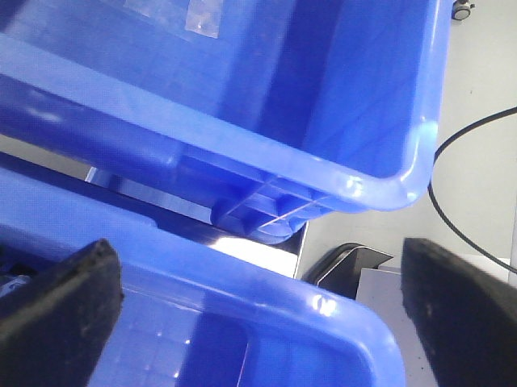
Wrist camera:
how far is the blue box at [293, 117] in front of gripper along the direction its pointing
Answer in millimeters.
260 mm.
left or right for the blue box at [293, 117]
Right.
